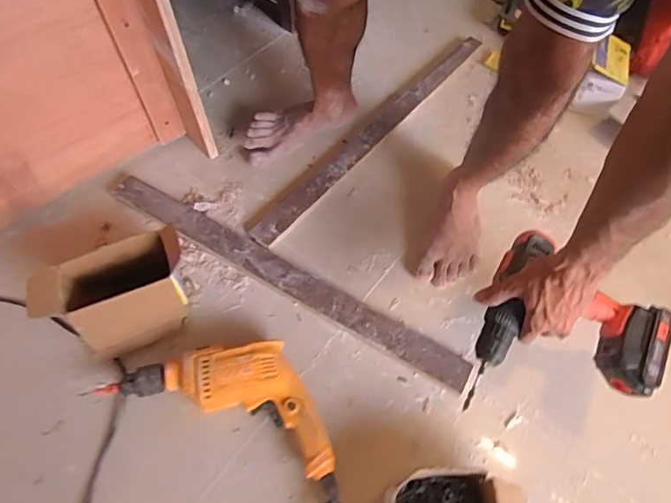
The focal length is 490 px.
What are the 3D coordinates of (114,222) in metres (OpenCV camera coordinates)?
(-0.402, -0.059, 0.938)

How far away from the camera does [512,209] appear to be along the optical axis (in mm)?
935

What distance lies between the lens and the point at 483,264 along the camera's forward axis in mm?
879

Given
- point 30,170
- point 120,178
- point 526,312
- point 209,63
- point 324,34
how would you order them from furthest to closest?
point 209,63 > point 120,178 > point 30,170 > point 324,34 > point 526,312

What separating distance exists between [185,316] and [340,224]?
0.311m

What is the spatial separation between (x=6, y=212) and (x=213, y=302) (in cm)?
42.6

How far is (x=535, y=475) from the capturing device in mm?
713

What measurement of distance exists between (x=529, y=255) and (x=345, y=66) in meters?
0.424

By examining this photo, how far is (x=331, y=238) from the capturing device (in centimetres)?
91.6

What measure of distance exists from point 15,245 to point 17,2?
1.462 feet

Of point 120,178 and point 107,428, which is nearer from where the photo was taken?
point 107,428

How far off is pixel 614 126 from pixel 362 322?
2.250ft

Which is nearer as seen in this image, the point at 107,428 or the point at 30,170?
the point at 107,428

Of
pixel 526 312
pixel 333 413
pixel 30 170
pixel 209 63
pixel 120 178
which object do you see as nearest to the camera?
pixel 526 312

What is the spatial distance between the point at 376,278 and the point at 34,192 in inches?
24.92

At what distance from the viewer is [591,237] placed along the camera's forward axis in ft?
1.583

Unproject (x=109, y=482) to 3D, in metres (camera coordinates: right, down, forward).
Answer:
(-0.293, 0.297, 0.722)

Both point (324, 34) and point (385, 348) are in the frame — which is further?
point (385, 348)

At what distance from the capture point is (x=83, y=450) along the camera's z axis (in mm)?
755

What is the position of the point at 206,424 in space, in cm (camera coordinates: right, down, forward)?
(-17.8, 23.8, 75.0)

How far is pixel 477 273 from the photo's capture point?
868 mm

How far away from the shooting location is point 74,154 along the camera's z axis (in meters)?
0.911

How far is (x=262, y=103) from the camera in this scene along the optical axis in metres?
1.137
